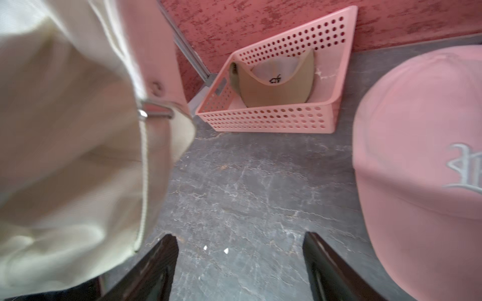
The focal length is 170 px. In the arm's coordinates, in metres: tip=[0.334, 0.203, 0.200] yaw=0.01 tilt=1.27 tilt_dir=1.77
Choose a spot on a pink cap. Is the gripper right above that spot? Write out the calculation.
Pink cap: pixel (417, 127)
Spot straight below the gripper: (314, 284)
Error right in the image ≈ 0.148 m
Error up in the image ≈ 0.101 m
Image right, in the arm's axes = (cos(yaw), sin(yaw)) = (cos(0.01), sin(0.01)) = (1.000, 0.010)
Image up, in the arm's axes = (-sin(yaw), cos(yaw)) = (-0.010, 1.000)
Move = error right × image right + error up × image up = 0.148 × (1.000, 0.010) + 0.101 × (-0.010, 1.000) = (0.147, 0.102) m
New position = tip + move = (0.334, 0.203) + (0.147, 0.102) = (0.481, 0.305) m
Distance to move = √(0.147² + 0.102²) = 0.179 m
Lined up (within 0.02 m)? 0.179 ≥ 0.02, so no
